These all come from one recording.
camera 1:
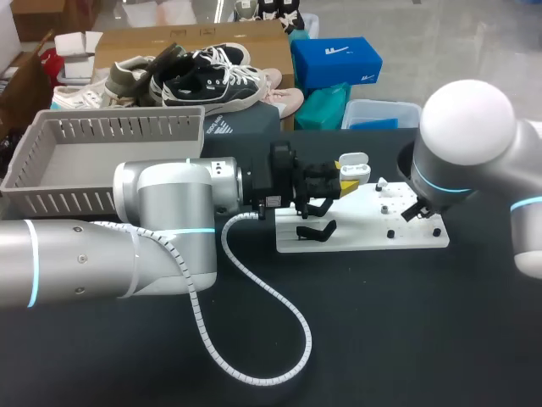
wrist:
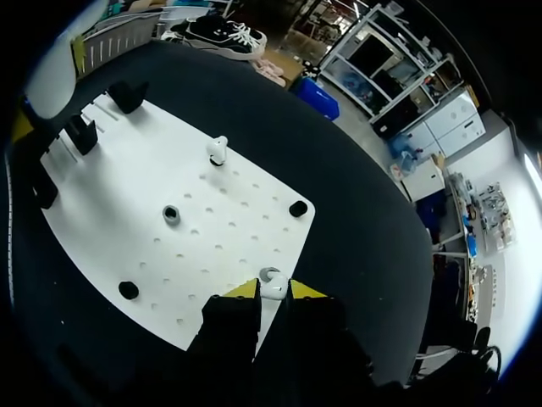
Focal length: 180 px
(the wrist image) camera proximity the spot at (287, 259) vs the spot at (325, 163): the spot at (287, 259)
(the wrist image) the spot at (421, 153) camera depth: 198.6cm
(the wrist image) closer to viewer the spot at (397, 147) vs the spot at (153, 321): the spot at (153, 321)
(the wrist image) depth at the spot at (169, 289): 9.5cm
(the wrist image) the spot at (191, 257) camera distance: 10.9cm
